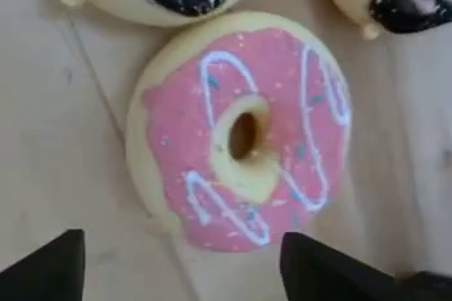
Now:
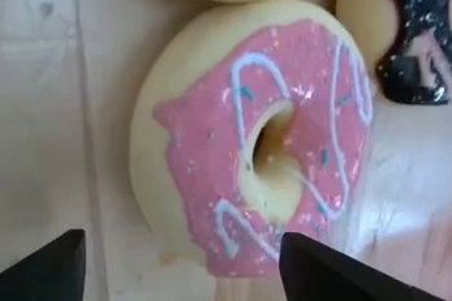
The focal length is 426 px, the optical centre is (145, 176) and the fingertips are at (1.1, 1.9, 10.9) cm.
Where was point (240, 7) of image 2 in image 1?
[203, 23]
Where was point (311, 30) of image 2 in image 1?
[276, 37]
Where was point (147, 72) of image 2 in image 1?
[137, 81]
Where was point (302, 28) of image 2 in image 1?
[267, 35]
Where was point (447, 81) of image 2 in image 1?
out of view
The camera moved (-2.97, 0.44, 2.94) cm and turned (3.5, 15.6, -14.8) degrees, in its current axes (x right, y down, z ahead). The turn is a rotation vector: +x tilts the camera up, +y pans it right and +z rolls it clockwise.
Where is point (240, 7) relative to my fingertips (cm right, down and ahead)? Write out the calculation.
In image 1: (203, 23)
Lens distortion: small
With the camera's turn undone = (203, 23) rotated by (-3.5, -15.6, 14.8) degrees = (120, 58)
Shift in x = 120 - 240 = -120 px
Pixels from centre = 120 - 145 = -25 px
Depth = (focal length * move right - pixels from centre * move ahead) / shift = (426 * (-2.97) - (-25) * 2.94) / (-120) = (-1265.22 - (-73.5)) / (-120) = -1191.72 / (-120) = 9.9 cm
Right of the camera = (x - centre x) * depth / focal length = (240 - 145) * 9.9 / 426 = 2.2 cm
Down from the camera = (y - centre y) * depth / focal length = (7 - 176) * 9.9 / 426 = -3.9 cm
From the fingertips = (right, down, depth) - fingertips = (2.2, -3.9, 9.9) - (1.1, 1.9, 10.9) = (1.1, -5.8, -1.0) cm
Between the fingers? no
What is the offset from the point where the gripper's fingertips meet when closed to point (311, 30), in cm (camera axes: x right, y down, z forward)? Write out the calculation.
In image 1: (276, 37)
Lens distortion: small
With the camera's turn undone = (276, 37) rotated by (-3.5, -15.6, 14.8) degrees = (182, 93)
Shift in x = 182 - 311 = -129 px
Pixels from centre = 182 - 145 = 37 px
Depth = (focal length * move right - pixels from centre * move ahead) / shift = (426 * (-2.97) - 37 * 2.94) / (-129) = (-1265.22 - 108.78) / (-129) = -1374 / (-129) = 10.7 cm
Right of the camera = (x - centre x) * depth / focal length = (311 - 145) * 10.7 / 426 = 4.2 cm
Down from the camera = (y - centre y) * depth / focal length = (30 - 176) * 10.7 / 426 = -3.7 cm
From the fingertips = (right, down, depth) - fingertips = (4.2, -3.7, 10.7) - (1.1, 1.9, 10.9) = (3.1, -5.6, -0.2) cm
Between the fingers? no
